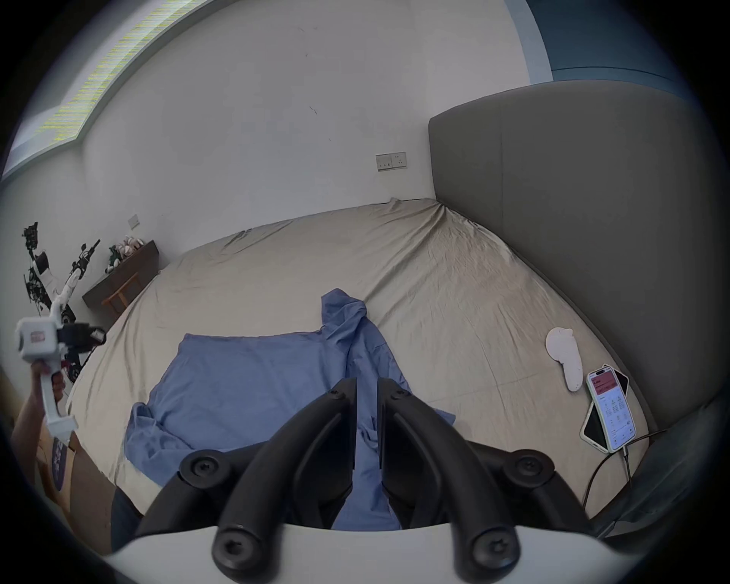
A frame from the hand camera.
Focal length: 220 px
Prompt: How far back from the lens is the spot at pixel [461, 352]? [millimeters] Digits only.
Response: 341

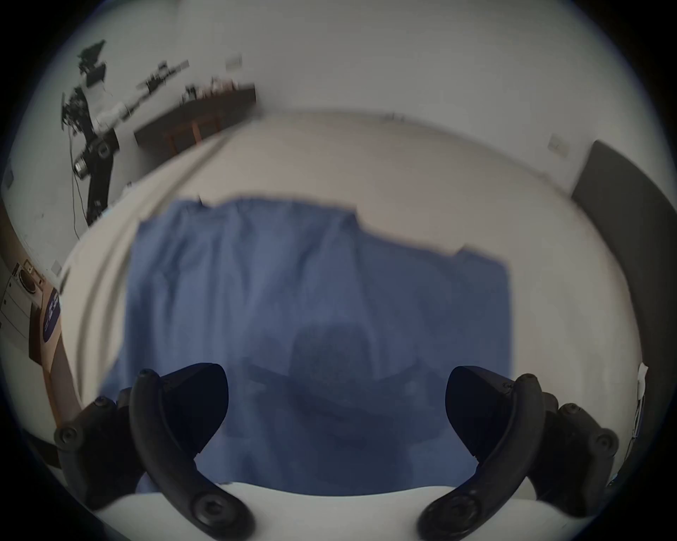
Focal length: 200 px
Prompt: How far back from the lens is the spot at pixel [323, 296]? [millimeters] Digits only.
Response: 190

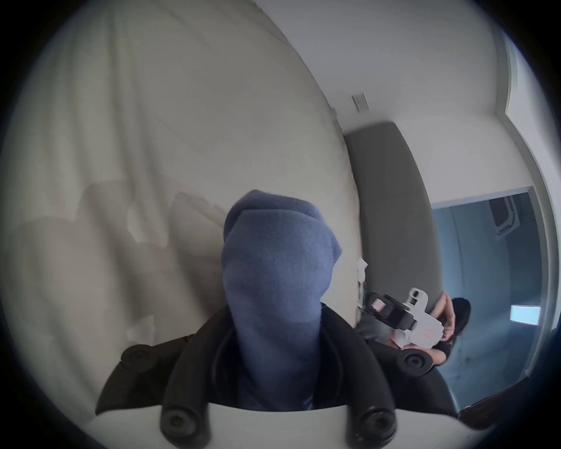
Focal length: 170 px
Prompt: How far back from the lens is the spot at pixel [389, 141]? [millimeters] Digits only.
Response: 1019

